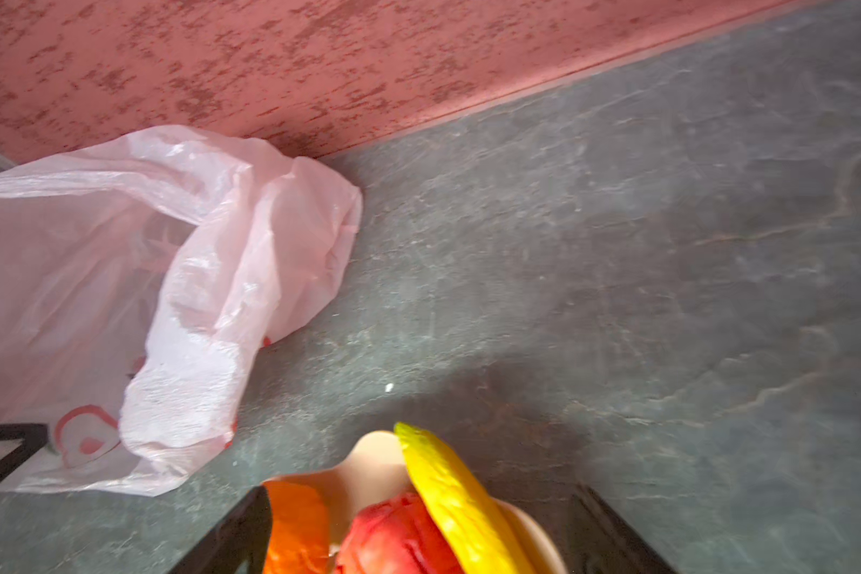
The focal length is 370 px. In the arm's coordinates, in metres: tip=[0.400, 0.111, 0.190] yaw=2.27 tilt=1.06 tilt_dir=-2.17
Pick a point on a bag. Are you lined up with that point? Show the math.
Bag: at (103, 277)
Where the gripper would land if it went straight down: (496, 519)
Gap right in the image ≈ -0.341 m
Gap up in the image ≈ 0.194 m
Image right, in the arm's axes = (cos(yaw), sin(yaw)) = (cos(2.27), sin(2.27)) = (-0.644, 0.765)
Image up, in the arm's axes = (-sin(yaw), cos(yaw)) = (-0.765, -0.644)
Move = gap right * image right + gap up * image up = -0.341 * (-0.644, 0.765) + 0.194 * (-0.765, -0.644) = (0.071, -0.386) m
Goal = tip + move = (0.400, 0.111) + (0.071, -0.386) = (0.471, -0.275) m
Distance to move = sqrt(0.071^2 + (-0.386)^2) = 0.392 m
Lined up (within 0.02 m)? 0.392 >= 0.02, so no
